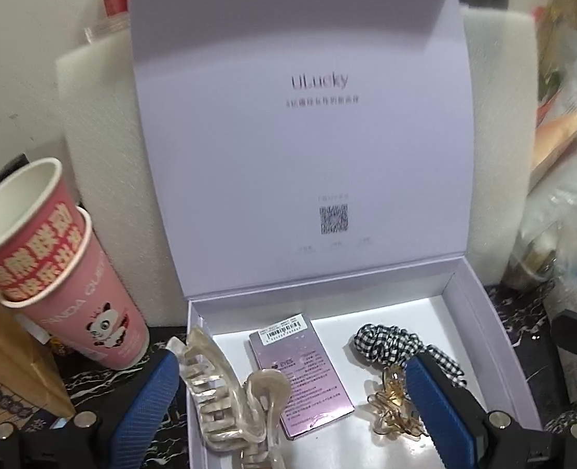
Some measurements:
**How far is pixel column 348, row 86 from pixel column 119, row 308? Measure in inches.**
Roughly 8.8 in.

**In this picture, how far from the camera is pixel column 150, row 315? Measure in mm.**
Roughly 263 mm.

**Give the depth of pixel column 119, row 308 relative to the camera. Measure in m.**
Roughly 0.212 m.

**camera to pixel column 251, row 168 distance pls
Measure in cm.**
Roughly 19.5 cm.

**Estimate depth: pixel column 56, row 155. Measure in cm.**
Roughly 33.0 cm.

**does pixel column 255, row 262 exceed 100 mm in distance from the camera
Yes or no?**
Yes.

